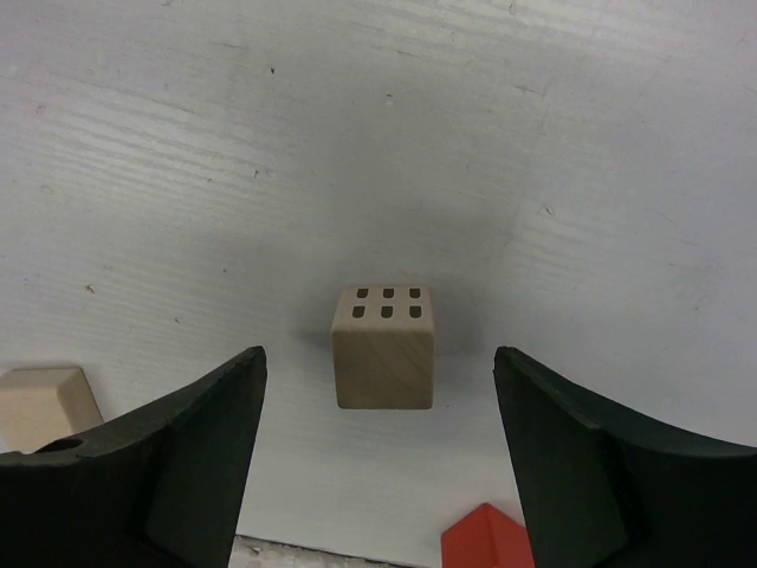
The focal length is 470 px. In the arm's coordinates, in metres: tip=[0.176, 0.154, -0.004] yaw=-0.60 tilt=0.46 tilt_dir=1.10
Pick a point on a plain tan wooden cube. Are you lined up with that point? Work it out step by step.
Plain tan wooden cube: pixel (382, 347)
Where the gripper would land: (383, 347)
Gap right in the image ≈ 0.001 m
Gap up in the image ≈ 0.011 m
Image right, in the arm's axes = (cos(yaw), sin(yaw)) = (cos(-0.60), sin(-0.60)) = (0.825, -0.565)
Image up, in the arm's axes = (-sin(yaw), cos(yaw)) = (0.565, 0.825)
Move = gap right * image right + gap up * image up = 0.001 * (0.825, -0.565) + 0.011 * (0.565, 0.825) = (0.007, 0.009) m
Target = tip + move = (0.176, 0.154) + (0.007, 0.009) = (0.183, 0.163) m
Distance to move = sqrt(0.007^2 + 0.009^2) = 0.011 m
Lined up (within 0.02 m)? 0.011 < 0.02, so yes
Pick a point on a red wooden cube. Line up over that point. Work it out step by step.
Red wooden cube: pixel (485, 542)
Where the gripper would land: (383, 347)
Gap right in the image ≈ 0.040 m
Gap up in the image ≈ -0.084 m
Image right, in the arm's axes = (cos(yaw), sin(yaw)) = (cos(-0.60), sin(-0.60)) = (0.825, -0.565)
Image up, in the arm's axes = (-sin(yaw), cos(yaw)) = (0.565, 0.825)
Move = gap right * image right + gap up * image up = 0.040 * (0.825, -0.565) + (-0.084) * (0.565, 0.825) = (-0.014, -0.092) m
Target = tip + move = (0.176, 0.154) + (-0.014, -0.092) = (0.162, 0.062) m
Distance to move = sqrt((-0.014)^2 + (-0.092)^2) = 0.093 m
Lined up before the move (within 0.02 m)? 0.093 >= 0.02, so no
